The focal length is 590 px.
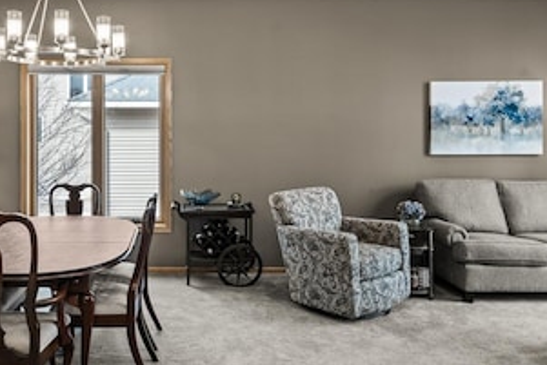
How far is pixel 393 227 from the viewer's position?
513 centimetres

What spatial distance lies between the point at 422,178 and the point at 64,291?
4.36 metres

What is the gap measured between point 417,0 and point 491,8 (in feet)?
2.44

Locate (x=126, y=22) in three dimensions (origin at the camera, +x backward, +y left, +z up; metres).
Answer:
(-5.63, 1.47, 1.60)

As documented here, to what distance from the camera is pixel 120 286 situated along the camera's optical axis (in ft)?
11.2

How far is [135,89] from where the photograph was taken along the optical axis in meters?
5.78

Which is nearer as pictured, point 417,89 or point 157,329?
point 157,329

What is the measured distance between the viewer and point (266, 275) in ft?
19.4

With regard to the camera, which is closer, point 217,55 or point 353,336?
point 353,336

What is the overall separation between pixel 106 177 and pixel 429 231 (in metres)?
3.06

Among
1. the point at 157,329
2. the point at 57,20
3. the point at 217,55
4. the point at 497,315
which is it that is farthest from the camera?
the point at 217,55

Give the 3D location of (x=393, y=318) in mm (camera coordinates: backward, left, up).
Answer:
(-4693, -844, -995)

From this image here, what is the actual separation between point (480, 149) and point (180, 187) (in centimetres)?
300

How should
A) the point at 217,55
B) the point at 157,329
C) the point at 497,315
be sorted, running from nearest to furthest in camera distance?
the point at 157,329, the point at 497,315, the point at 217,55

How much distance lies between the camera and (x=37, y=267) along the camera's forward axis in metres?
2.36

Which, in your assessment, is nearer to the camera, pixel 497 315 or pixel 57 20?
pixel 57 20

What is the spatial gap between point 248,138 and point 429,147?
1804 millimetres

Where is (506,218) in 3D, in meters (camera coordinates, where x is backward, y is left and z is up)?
(-6.05, -2.10, -0.32)

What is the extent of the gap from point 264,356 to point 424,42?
3.83 meters

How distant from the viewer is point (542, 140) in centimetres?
644

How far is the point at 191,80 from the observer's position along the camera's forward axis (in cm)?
580

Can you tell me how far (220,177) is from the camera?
5.92 m

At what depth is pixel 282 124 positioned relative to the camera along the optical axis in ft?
19.7
